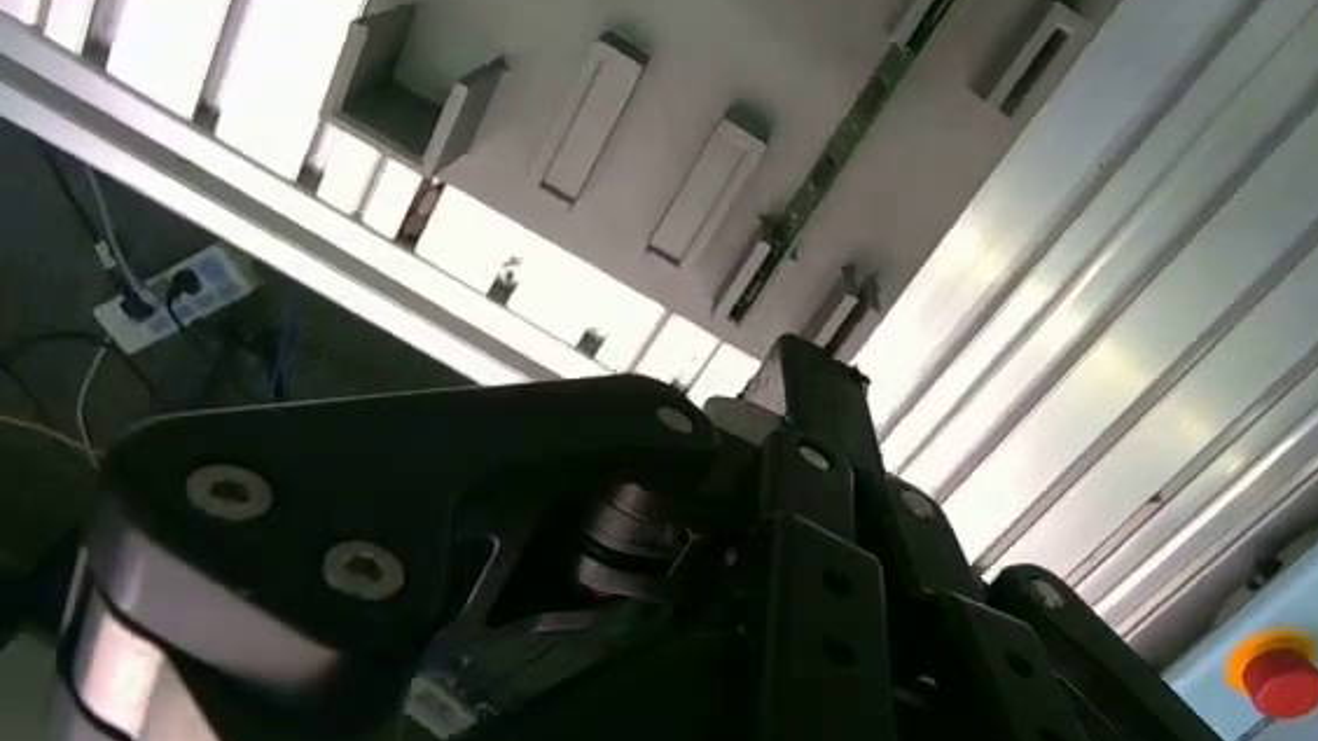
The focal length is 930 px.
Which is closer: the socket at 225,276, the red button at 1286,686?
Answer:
The red button
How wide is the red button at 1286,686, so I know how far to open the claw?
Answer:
About 3.0 centimeters
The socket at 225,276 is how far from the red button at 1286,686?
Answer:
About 130.3 centimeters
